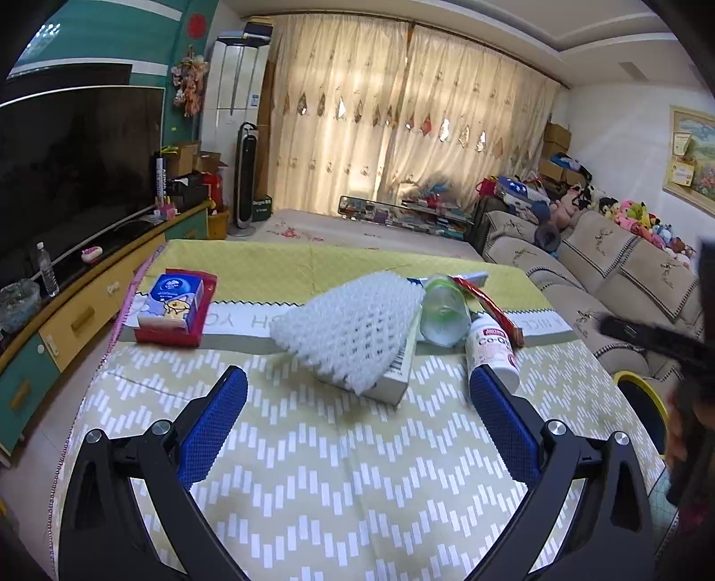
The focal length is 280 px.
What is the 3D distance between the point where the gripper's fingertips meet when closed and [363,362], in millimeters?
60

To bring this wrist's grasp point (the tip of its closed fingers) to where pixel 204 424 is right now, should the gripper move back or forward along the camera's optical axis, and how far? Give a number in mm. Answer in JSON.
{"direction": "back", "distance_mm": 61}

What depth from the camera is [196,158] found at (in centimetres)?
161.6

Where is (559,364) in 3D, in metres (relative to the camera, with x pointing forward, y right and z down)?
(0.279, 0.268, 0.091)

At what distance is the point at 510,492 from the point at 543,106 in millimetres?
3376

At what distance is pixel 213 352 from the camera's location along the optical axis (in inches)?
8.52

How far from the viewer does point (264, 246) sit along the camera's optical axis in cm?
35.4

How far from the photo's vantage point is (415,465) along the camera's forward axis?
0.16 m

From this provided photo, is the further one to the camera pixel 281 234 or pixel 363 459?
pixel 281 234

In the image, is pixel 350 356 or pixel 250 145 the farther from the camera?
pixel 250 145

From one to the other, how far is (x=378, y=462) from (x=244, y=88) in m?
2.66

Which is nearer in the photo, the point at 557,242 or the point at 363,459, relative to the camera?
the point at 363,459

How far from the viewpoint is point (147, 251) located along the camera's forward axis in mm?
1232

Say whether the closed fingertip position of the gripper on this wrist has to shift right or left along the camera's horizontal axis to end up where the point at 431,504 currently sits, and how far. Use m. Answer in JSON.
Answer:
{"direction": "right", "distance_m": 0.050}

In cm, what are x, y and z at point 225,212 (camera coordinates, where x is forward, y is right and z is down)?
(204.6, -108.0, -69.0)

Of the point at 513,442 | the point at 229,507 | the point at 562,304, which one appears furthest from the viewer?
the point at 562,304

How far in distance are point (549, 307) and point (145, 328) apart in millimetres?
569

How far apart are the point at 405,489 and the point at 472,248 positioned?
2467mm

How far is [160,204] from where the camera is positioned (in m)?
1.42

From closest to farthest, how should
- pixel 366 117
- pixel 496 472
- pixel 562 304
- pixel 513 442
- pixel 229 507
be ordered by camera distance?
pixel 513 442, pixel 229 507, pixel 496 472, pixel 562 304, pixel 366 117

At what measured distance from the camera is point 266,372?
21.3cm

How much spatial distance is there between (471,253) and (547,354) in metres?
2.11

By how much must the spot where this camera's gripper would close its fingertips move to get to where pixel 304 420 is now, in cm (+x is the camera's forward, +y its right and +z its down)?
(5.2, -3.6, 5.6)

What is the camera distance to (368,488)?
0.14 meters

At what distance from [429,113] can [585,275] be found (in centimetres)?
203.7

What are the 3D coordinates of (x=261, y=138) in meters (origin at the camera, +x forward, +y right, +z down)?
(2.228, -0.900, -1.502)

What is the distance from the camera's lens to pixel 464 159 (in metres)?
2.43
